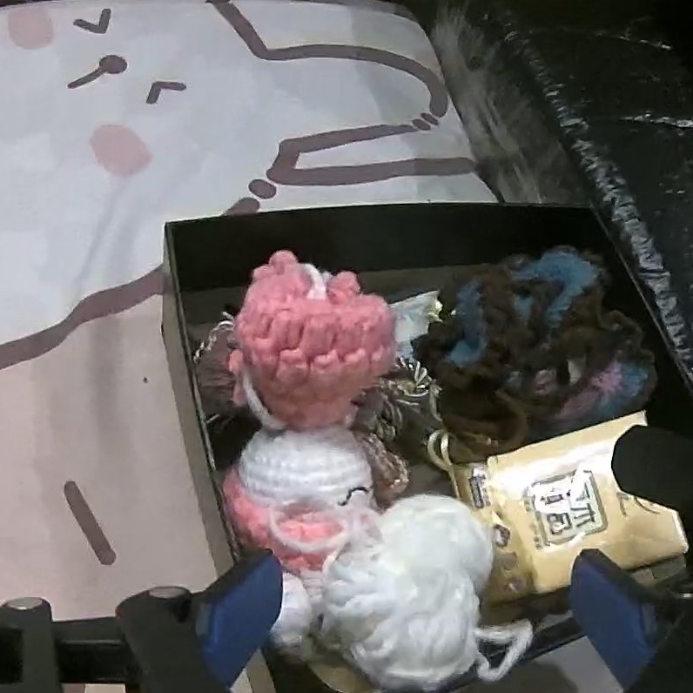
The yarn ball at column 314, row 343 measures 49 millimeters across.
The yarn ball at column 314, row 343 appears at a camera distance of 189 millimeters.
